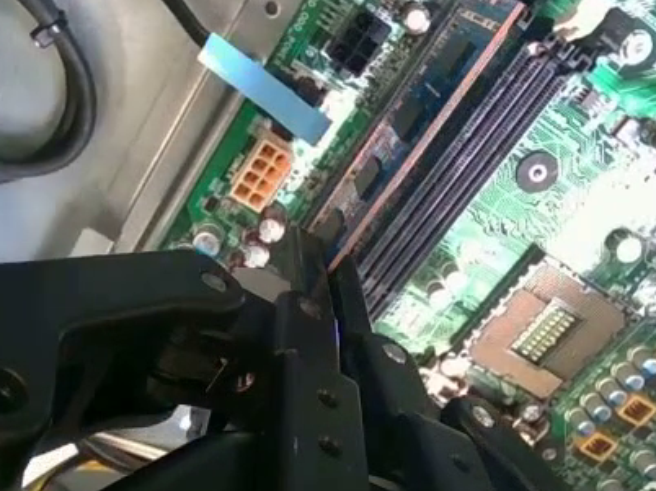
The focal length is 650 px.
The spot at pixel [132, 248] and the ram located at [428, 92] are 9.9 centimeters apart.
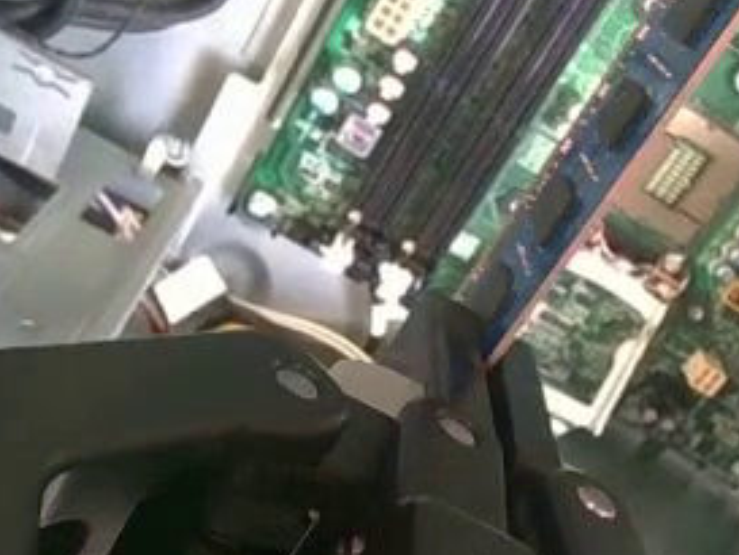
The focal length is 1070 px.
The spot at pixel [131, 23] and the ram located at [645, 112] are 23.9 centimeters apart.
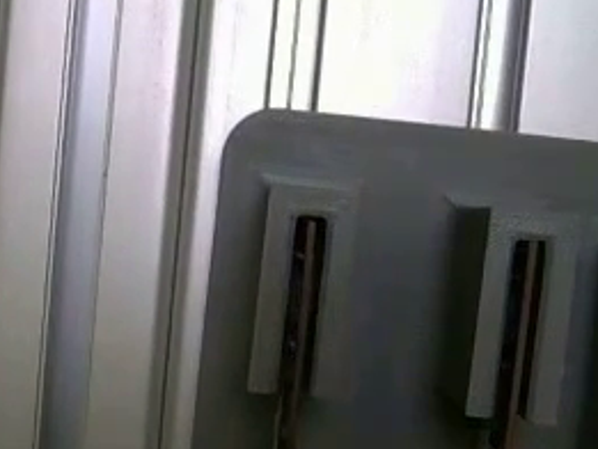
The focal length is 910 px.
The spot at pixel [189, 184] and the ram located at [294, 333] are 4.0 centimeters apart.
